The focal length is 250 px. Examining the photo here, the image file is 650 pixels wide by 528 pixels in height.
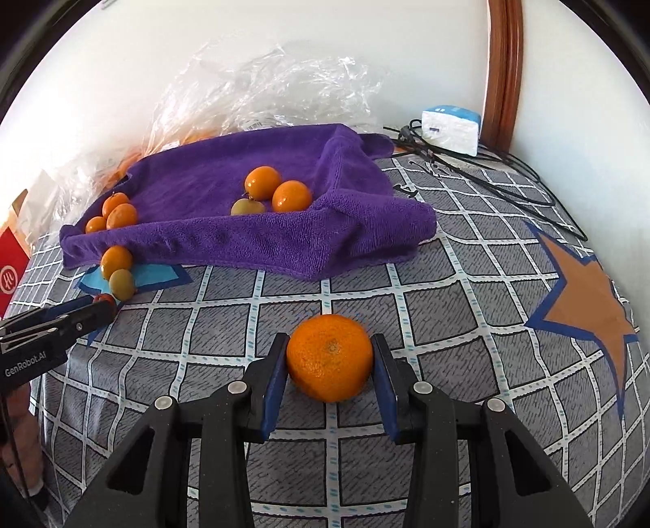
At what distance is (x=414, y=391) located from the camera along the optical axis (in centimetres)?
7.5

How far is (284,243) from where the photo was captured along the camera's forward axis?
0.488 feet

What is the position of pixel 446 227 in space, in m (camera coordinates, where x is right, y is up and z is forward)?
(0.090, 0.039, 0.177)

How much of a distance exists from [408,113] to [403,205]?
406mm

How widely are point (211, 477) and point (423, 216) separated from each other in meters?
0.147

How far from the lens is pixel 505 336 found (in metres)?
0.113

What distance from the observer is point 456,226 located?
182mm

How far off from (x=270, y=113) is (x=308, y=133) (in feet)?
0.326

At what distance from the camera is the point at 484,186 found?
23.8cm

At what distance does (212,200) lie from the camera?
0.225 meters

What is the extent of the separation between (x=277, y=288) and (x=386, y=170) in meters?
0.174

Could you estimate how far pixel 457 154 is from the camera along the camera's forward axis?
0.303 meters

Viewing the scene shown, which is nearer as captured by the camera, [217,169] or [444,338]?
[444,338]

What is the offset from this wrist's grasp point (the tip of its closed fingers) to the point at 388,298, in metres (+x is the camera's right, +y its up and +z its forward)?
(0.032, 0.024, 0.013)

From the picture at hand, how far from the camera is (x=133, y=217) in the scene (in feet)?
0.649

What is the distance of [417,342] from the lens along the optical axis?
0.401 ft

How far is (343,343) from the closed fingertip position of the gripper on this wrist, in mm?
32

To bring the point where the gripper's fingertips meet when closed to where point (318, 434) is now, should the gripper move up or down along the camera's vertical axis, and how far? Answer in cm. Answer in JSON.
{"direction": "down", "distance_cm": 3.4}

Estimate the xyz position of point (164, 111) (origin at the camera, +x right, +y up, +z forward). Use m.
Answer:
(-0.314, 0.313, 0.320)

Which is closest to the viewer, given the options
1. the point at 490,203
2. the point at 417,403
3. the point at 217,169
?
the point at 417,403

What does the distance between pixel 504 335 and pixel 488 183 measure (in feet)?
0.692

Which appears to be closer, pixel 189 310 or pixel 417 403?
pixel 417 403

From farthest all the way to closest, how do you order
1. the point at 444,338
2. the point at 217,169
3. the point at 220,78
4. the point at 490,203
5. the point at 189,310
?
the point at 220,78
the point at 217,169
the point at 490,203
the point at 189,310
the point at 444,338

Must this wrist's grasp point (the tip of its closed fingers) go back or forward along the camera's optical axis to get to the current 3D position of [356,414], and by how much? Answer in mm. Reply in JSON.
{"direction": "back", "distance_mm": 27}

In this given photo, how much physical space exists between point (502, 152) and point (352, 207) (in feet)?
1.490

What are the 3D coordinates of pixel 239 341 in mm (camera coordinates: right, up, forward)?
(-50, -36, 130)

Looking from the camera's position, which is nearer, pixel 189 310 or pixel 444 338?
pixel 444 338
